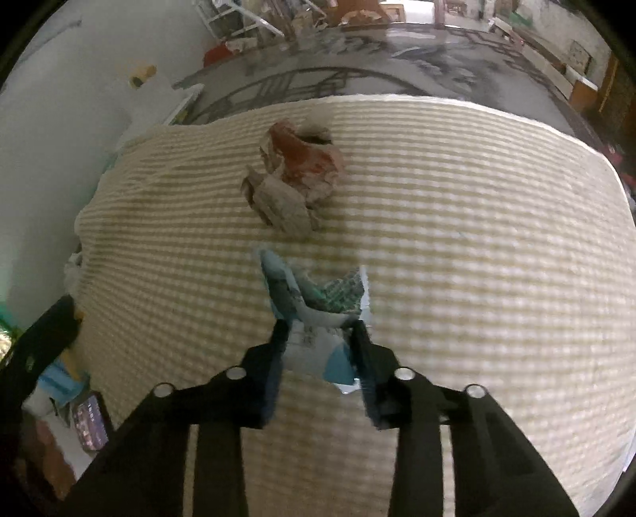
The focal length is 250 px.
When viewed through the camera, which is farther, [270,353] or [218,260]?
[218,260]

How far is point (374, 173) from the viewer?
172 mm

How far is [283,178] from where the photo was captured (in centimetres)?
14.3

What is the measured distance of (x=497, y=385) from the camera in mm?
104

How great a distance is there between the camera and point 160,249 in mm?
210

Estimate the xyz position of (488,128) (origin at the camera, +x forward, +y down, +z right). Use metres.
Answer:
(0.158, -0.131, 0.159)

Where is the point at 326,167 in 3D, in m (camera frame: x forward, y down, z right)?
(0.145, -0.063, 0.005)

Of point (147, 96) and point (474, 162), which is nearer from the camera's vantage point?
point (474, 162)

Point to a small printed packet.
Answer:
(89, 426)

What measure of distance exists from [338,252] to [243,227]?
82mm

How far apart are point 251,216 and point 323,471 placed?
0.194m

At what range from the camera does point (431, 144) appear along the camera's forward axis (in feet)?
0.550

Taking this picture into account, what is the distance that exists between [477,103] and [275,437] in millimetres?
350

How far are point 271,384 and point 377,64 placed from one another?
361 mm

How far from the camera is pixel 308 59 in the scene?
281 mm

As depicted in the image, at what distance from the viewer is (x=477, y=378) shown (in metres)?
0.111

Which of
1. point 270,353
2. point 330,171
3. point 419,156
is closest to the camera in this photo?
point 270,353

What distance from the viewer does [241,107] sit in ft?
0.877

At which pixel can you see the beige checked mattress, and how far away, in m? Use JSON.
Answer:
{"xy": [477, 238], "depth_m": 0.136}
